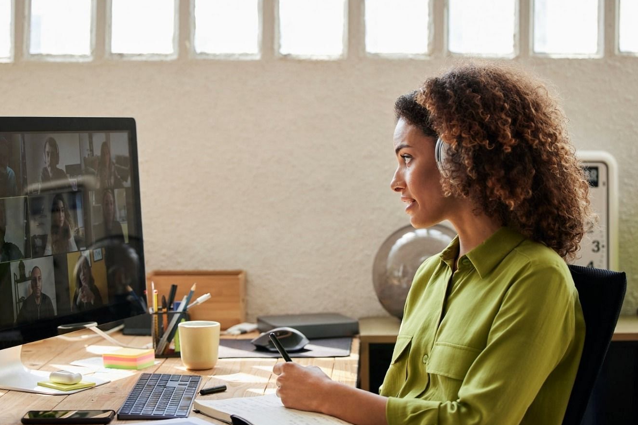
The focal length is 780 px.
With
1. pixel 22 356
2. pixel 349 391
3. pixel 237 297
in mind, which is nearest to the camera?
pixel 349 391

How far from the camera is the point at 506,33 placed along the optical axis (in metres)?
2.96

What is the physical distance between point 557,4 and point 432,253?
1.11 m

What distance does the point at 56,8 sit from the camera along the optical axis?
290 cm

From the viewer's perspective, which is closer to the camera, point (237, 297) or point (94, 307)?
point (94, 307)

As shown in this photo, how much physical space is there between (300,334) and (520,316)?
41.6 inches

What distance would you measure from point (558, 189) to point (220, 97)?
163 centimetres

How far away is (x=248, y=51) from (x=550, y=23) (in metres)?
1.15

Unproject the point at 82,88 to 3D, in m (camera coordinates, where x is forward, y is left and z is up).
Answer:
(2.87, 0.87, 0.45)

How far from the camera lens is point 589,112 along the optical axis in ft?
9.58

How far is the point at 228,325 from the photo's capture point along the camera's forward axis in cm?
270

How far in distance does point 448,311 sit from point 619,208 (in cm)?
162

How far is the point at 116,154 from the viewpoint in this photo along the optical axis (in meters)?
2.03

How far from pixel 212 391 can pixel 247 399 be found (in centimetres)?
15

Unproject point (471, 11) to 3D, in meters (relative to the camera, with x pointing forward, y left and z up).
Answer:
(2.94, -0.57, 0.76)

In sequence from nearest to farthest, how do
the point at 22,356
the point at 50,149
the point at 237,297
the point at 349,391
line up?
the point at 349,391 → the point at 50,149 → the point at 22,356 → the point at 237,297

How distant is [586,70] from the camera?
9.56 ft

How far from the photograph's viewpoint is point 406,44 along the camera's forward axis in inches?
116

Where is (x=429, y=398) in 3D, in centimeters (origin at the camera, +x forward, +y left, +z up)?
(151, -21, -36)

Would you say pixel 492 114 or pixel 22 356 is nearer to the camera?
pixel 492 114

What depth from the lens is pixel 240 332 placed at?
102 inches

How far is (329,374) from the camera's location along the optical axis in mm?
1976

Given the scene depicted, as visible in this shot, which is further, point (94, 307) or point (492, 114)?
point (94, 307)
